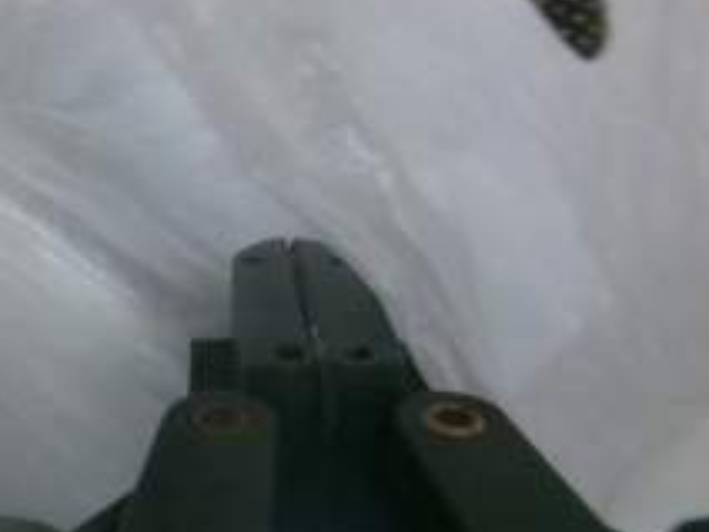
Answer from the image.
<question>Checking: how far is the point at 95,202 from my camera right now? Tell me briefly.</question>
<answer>Looks like 12.6 cm.</answer>
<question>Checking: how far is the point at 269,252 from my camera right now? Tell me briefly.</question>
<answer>Looks like 11.0 cm.</answer>
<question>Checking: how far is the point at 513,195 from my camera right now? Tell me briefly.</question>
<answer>Looks like 14.9 cm.</answer>
